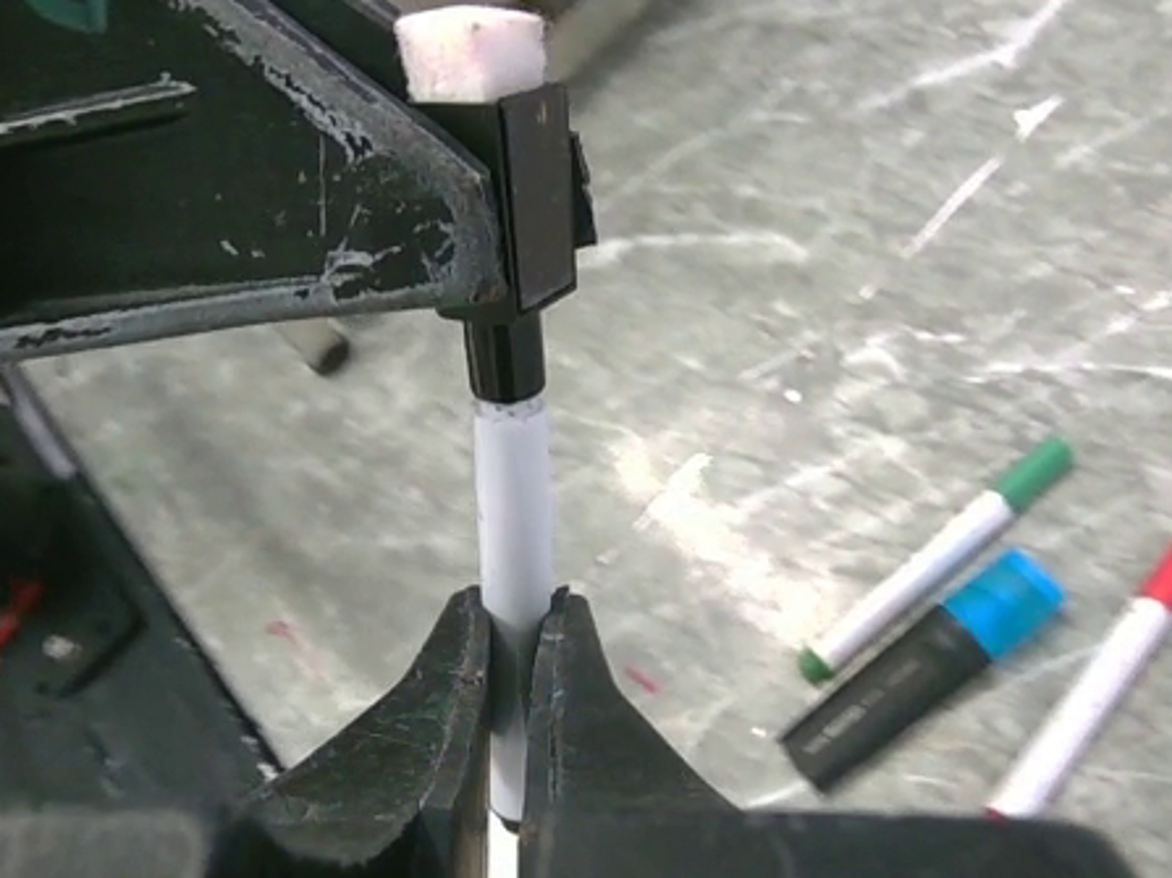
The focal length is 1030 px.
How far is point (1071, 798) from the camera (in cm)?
32.7
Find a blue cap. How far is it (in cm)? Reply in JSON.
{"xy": [1013, 598], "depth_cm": 34.3}
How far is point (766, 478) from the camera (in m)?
0.410
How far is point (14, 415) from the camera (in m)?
0.585
